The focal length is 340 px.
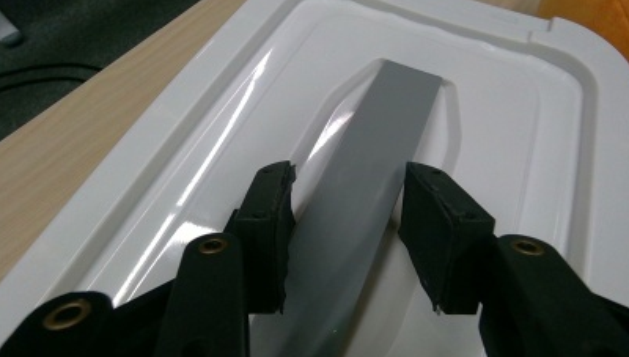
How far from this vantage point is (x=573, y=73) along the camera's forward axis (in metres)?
0.21

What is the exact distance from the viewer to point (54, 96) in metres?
1.13

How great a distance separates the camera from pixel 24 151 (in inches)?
11.00

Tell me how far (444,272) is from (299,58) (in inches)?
6.70

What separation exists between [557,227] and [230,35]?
0.21m

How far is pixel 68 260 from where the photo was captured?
13.7 centimetres

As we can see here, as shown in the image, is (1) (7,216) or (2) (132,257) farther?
(1) (7,216)

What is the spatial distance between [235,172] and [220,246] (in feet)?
0.36

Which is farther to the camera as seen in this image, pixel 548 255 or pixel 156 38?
pixel 156 38

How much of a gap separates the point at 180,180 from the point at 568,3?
306 mm

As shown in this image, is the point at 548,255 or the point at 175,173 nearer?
the point at 548,255

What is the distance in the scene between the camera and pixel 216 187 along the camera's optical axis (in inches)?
6.96

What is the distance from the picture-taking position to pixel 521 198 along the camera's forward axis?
7.05 inches

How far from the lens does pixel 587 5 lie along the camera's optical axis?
242mm

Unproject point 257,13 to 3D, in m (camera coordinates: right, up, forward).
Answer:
(-0.037, 0.106, 0.218)

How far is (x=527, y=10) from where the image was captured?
35.0 centimetres

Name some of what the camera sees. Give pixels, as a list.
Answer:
- grey handle (371, 181)

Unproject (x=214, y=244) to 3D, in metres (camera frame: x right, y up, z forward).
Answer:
(-0.021, -0.014, 0.074)
